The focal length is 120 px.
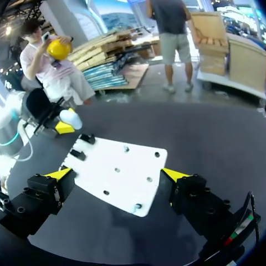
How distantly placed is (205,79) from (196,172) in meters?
1.465

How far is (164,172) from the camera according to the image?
3.95 inches

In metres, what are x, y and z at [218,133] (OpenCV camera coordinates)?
(0.222, 0.004, 0.244)

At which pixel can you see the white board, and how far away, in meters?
[128, 158], 0.284 meters

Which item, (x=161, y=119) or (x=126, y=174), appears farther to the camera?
(x=161, y=119)

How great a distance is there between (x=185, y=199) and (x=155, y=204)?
173mm

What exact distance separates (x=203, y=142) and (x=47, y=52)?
1122 mm

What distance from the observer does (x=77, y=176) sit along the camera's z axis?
291 millimetres

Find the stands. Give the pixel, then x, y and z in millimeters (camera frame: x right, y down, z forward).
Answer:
(87, 139), at (-141, 20, 345)

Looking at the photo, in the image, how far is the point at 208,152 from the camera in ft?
0.750

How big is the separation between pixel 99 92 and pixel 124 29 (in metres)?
1.318

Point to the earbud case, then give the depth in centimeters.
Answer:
[70,117], 22.3 centimeters

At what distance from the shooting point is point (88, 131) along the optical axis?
0.404 meters

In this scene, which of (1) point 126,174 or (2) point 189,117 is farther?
(2) point 189,117

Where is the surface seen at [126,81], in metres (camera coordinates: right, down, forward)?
(-0.102, -0.837, 1.790)

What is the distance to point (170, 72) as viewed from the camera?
135.7 cm

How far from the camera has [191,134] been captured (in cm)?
27.5

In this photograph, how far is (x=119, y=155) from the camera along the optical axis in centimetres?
29.8

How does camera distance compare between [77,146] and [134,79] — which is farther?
[134,79]

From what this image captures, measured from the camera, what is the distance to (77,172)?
301 mm
